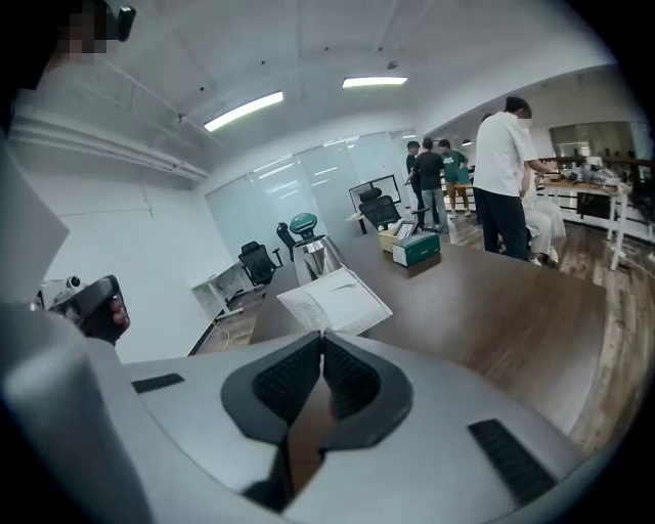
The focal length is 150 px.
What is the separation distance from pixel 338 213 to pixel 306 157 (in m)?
1.405

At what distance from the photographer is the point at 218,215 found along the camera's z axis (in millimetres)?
2972

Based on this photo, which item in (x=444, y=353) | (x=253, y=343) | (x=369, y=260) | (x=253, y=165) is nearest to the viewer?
(x=444, y=353)

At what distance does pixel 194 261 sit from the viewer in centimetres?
231.6

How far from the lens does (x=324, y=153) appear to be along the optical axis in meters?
2.963

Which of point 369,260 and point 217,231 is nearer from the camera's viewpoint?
point 369,260

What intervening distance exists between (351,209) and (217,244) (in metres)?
3.117

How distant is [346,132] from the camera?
2.886m

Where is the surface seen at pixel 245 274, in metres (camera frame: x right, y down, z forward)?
(-1.838, 0.380, 3.313)

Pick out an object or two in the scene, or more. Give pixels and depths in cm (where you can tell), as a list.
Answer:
- tea bag (336, 301)
- kettle (314, 255): 36.2 cm

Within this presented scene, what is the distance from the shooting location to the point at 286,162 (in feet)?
9.560

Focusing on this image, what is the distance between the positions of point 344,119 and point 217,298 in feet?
14.726

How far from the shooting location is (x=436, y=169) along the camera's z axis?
2.090 meters

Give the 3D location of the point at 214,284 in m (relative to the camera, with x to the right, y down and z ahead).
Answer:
(-2.056, 0.478, 2.499)

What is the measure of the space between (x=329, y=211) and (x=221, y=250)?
8.373ft

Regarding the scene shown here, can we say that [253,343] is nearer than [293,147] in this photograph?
Yes

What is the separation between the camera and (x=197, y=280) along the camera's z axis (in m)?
2.224

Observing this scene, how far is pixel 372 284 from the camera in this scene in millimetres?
493
